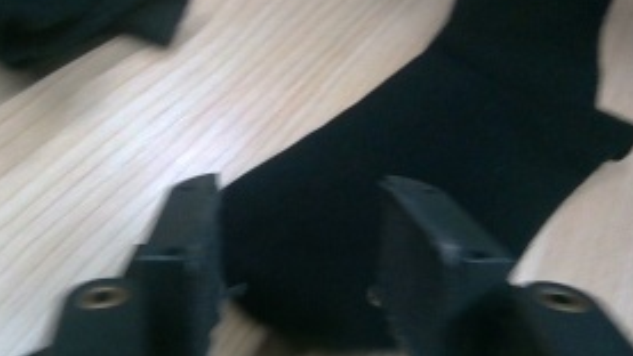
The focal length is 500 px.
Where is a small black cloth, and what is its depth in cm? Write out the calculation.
Pixel: (483, 124)
Endpoints: (373, 92), (525, 250)
Size in pixels = sqrt((525 - 373)**2 + (250 - 92)**2) = 219 px
True size ~ 8.2 cm
Depth = focal length * true size / size in pixels = 500 * 8.2 / 219 = 18.7 cm
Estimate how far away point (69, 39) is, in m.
0.17
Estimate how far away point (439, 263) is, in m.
0.08
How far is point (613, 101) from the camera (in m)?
0.23
